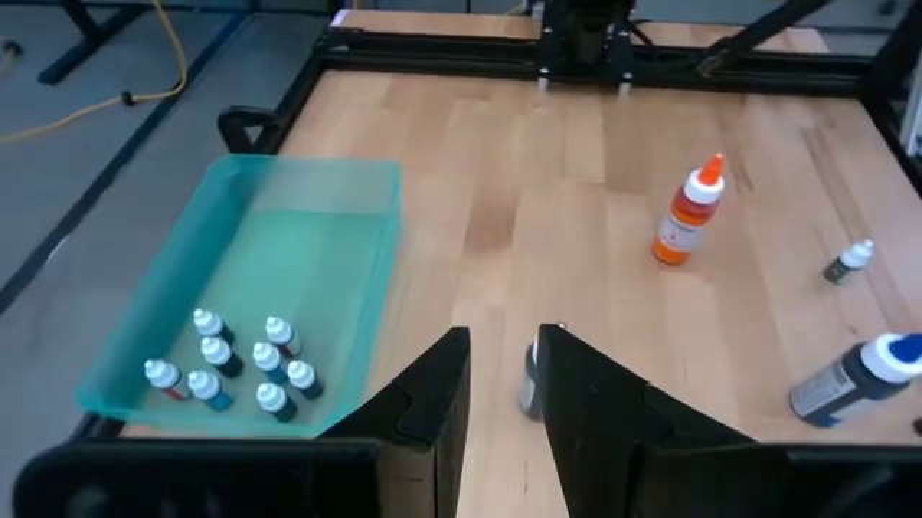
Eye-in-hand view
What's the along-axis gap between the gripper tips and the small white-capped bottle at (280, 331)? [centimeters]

Approximately 23 centimeters.

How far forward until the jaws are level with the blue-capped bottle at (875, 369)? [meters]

0.16 meters.

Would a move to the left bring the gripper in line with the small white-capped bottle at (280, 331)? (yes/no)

yes

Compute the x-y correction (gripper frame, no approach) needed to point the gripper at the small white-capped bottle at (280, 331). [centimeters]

Move 16 centimeters to the left and 12 centimeters down.

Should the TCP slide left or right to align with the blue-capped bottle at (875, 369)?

The answer is right.

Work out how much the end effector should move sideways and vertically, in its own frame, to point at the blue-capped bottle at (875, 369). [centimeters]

The sideways and vertical offset from the gripper's axis to the blue-capped bottle at (875, 369) is 25 centimeters to the right and 11 centimeters down.

